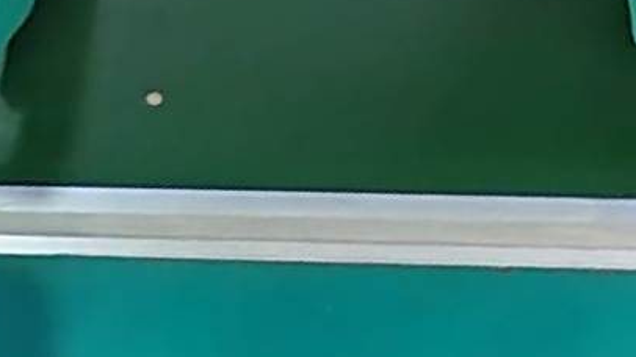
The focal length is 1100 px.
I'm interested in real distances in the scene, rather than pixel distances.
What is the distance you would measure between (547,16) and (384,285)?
173 mm

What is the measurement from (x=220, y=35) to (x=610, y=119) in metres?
0.17

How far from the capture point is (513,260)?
0.43 m

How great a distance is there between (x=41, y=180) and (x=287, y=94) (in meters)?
0.12

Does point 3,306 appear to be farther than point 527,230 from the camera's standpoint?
No

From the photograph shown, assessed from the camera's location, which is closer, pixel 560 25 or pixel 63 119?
pixel 63 119

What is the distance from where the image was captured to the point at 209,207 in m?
0.43

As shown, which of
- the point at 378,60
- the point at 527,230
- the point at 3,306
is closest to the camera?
the point at 3,306

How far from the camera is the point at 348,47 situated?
50.2 cm

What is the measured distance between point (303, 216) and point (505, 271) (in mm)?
78

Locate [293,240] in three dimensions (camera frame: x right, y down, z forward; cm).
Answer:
(-1.0, 2.4, 42.1)

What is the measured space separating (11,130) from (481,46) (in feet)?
0.70

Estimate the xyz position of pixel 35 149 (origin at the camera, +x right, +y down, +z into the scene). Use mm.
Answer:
(-118, -12, 448)

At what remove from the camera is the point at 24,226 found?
41.8cm

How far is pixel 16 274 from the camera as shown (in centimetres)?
40.2

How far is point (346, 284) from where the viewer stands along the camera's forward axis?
0.41 m

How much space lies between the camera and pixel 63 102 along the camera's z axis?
1.533 ft

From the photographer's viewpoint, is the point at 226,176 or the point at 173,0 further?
the point at 173,0

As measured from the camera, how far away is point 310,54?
49.8 cm

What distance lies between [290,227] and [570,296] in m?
0.11

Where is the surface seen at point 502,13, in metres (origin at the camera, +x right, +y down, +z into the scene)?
(0.083, -0.076, 0.519)

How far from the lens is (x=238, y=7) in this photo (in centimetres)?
50.9

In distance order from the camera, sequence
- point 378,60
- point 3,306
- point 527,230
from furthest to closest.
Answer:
point 378,60 → point 527,230 → point 3,306
